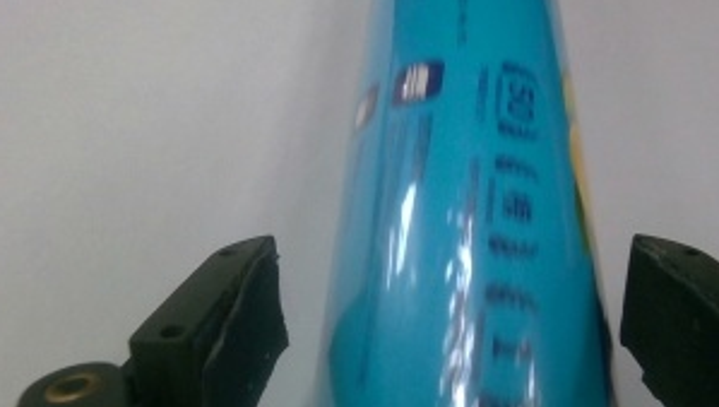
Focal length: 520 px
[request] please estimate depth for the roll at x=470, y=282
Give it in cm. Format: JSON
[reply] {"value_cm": 7.5}
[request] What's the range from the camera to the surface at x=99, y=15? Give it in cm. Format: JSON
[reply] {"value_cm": 21.3}
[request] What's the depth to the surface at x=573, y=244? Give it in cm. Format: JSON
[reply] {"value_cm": 8.2}
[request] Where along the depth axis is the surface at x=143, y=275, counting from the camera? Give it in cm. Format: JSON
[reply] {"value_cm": 15.0}
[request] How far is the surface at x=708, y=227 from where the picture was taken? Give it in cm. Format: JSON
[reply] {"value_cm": 16.2}
